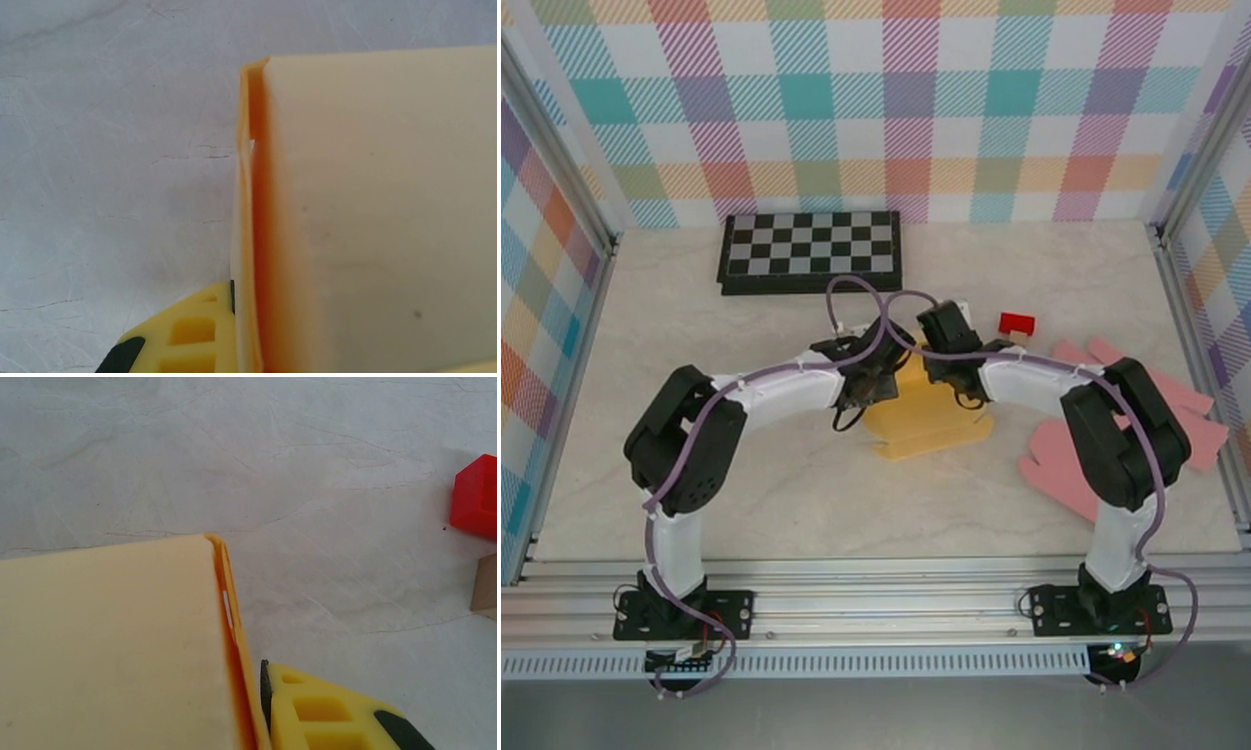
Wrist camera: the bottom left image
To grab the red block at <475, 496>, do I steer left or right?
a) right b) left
a) right
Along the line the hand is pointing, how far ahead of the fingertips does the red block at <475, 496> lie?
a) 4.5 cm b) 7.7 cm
b) 7.7 cm
